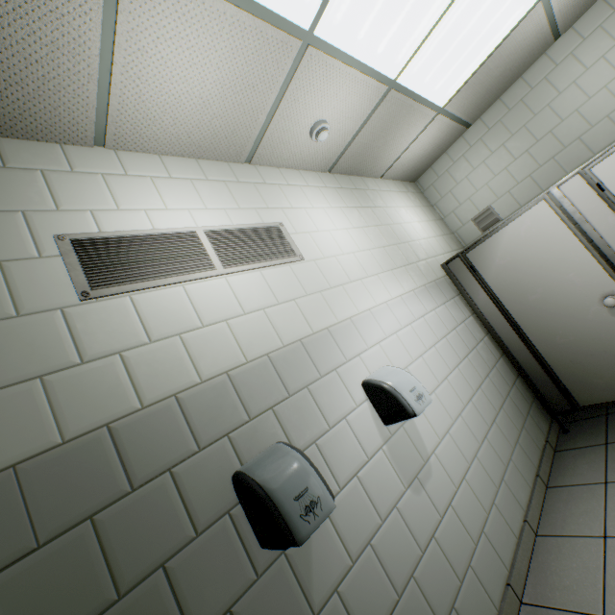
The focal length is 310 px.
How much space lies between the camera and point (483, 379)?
274 centimetres

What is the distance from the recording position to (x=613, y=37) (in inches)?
115

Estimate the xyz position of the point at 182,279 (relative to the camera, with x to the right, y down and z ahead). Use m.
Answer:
(-0.64, -0.14, 1.57)

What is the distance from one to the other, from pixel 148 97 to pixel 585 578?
11.3 feet

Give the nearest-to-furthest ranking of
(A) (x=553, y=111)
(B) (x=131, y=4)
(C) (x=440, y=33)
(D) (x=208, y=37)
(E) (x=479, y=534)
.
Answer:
(B) (x=131, y=4), (D) (x=208, y=37), (E) (x=479, y=534), (C) (x=440, y=33), (A) (x=553, y=111)

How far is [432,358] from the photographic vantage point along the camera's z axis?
97.0 inches

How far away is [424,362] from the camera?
7.78 ft

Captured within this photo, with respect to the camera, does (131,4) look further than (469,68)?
No

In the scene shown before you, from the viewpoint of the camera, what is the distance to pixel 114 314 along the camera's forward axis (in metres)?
1.32

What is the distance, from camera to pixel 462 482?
195cm

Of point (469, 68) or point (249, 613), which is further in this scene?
point (469, 68)

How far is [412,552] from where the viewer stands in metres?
1.52

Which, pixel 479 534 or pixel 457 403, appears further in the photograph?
pixel 457 403

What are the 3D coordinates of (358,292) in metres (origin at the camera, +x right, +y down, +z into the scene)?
(0.40, -0.11, 2.37)

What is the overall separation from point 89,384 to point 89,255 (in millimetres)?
591

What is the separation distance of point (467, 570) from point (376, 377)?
110 centimetres

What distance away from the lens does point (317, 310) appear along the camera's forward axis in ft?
6.61

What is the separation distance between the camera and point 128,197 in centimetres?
165

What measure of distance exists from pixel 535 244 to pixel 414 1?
2028 millimetres

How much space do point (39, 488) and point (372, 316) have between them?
195cm

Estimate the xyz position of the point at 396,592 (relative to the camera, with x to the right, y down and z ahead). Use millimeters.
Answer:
(399, 1278, 1379)

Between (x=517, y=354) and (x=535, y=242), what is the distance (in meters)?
1.09

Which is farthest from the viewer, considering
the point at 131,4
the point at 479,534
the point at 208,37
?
the point at 479,534
